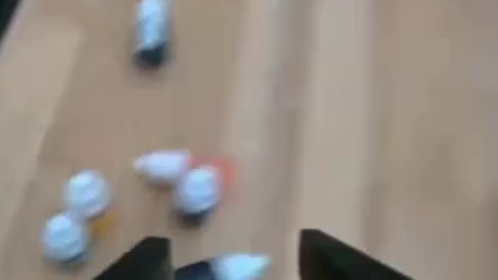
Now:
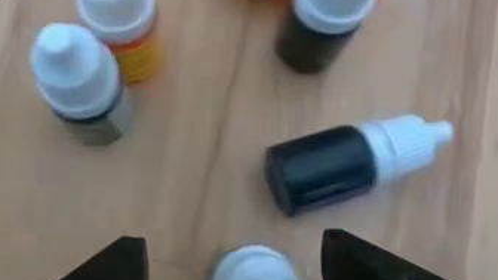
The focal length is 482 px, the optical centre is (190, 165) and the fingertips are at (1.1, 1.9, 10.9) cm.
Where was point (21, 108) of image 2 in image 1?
[27, 251]
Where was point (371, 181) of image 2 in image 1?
out of view
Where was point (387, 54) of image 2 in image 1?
[236, 217]
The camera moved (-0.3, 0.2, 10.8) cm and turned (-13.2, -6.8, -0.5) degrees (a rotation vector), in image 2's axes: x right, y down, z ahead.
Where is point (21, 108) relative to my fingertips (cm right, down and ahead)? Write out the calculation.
Same point in image 1: (27, 251)
Lens distortion: small
Corrected for the turn = (27, 251) rotated by (13.2, 6.8, 0.5) degrees = (90, 137)
Disparity in x = 90 - 21 = 69 px
Pixels from centre = 90 - 190 = -100 px
Depth = (focal length * move right - pixels from centre * move ahead) / disparity = (482 * (-0.3) - (-100) * 10.8) / 69 = (-144.6 - (-1080)) / 69 = 935.4 / 69 = 13.6 cm
Right of the camera = (x - centre x) * depth / focal length = (21 - 190) * 13.6 / 482 = -4.8 cm
Down from the camera = (y - centre y) * depth / focal length = (108 - 165) * 13.6 / 482 = -1.6 cm
Offset = (right, down, depth) - fingertips = (-4.8, -1.6, 13.6) - (1.1, 1.9, 10.9) = (-5.9, -3.5, 2.7) cm
Between the fingers? no
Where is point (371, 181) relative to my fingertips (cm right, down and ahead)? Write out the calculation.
Same point in image 1: out of view, so can't triangulate
Depth by eye ~ 11.9 cm
Right of the camera = (x - centre x) * depth / focal length = (371 - 190) * 11.9 / 482 = 4.5 cm
Down from the camera = (y - centre y) * depth / focal length = (181 - 165) * 11.9 / 482 = 0.4 cm
Offset = (right, down, depth) - fingertips = (4.5, 0.4, 11.9) - (1.1, 1.9, 10.9) = (3.4, -1.5, 1.0) cm
Between the fingers? maybe
